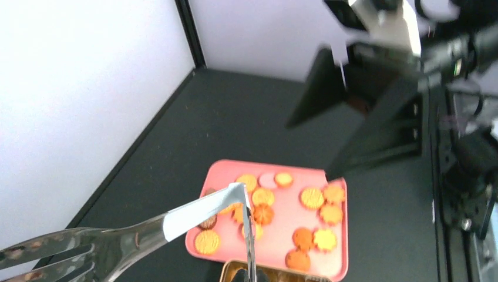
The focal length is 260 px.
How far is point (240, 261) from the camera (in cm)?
43.3
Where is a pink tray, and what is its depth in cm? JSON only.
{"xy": [293, 217], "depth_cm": 51.4}
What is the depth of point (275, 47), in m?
0.785
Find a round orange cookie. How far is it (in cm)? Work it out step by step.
Position in the image: (208, 241)
Endpoints: (194, 242), (219, 242)
Size in the image = 219 − 194 = 25 px
Actual size ≈ 4.9 cm
Depth = focal length × actual size ÷ size in the image = 260 × 4.9 ÷ 25 = 51.0 cm
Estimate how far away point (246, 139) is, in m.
0.655
